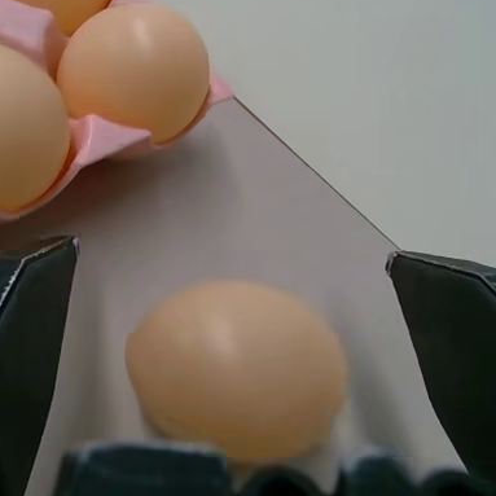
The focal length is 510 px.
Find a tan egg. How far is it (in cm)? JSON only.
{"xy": [238, 368], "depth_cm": 9.1}
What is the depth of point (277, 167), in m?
0.17
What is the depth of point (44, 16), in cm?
13.9
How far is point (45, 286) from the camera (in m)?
0.08
